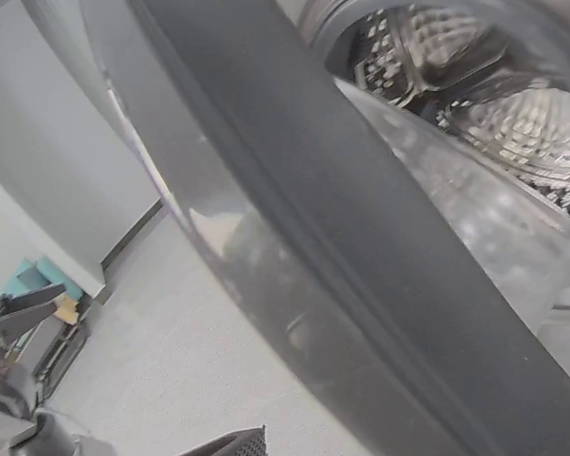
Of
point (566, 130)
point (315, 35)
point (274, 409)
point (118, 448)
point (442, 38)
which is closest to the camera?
point (315, 35)

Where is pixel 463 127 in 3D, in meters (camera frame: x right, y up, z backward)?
(0.306, 0.189, -0.575)

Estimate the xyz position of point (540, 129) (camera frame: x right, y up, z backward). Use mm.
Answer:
(383, 167, -452)

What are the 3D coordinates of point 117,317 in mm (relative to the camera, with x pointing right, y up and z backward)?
(-1070, -528, -2249)

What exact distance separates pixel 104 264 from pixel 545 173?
3.21 m

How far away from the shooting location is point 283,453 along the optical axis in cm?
75.6

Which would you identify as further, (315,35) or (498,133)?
(498,133)

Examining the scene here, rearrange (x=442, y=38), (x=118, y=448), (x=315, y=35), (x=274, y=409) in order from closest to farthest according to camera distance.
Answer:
(x=315, y=35) → (x=442, y=38) → (x=274, y=409) → (x=118, y=448)

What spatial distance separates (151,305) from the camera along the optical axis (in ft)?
6.57

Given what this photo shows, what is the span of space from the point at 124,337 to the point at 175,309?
0.47m

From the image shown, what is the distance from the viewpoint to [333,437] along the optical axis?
2.293 ft

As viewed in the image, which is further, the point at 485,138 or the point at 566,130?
the point at 485,138

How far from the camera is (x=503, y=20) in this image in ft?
0.52

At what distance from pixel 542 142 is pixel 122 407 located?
5.655 ft

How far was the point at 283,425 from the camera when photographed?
2.684ft

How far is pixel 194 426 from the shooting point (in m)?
1.05

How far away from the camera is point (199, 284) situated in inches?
68.89

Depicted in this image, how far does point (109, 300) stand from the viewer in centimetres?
257.3

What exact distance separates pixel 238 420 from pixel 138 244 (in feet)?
7.64

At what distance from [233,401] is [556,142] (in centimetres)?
103.6

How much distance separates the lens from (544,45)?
149 mm

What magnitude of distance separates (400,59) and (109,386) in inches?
73.16
